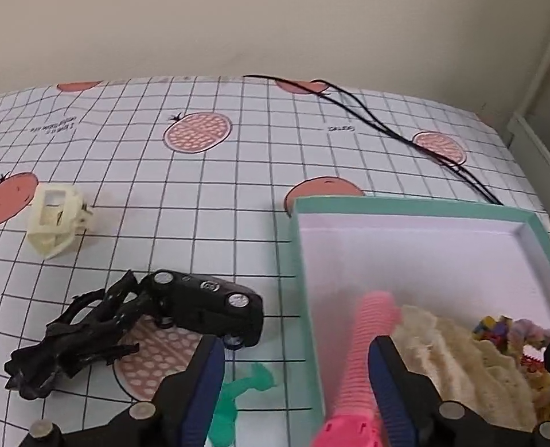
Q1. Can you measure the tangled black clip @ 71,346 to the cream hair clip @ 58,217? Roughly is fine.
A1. 4in

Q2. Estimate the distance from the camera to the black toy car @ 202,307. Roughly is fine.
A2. 7in

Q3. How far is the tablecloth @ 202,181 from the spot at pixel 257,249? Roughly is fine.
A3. 3in

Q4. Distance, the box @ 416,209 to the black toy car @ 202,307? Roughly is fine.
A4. 7in

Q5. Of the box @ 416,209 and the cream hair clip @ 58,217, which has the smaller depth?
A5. the cream hair clip

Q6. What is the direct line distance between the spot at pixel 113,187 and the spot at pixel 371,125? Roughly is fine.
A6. 10in

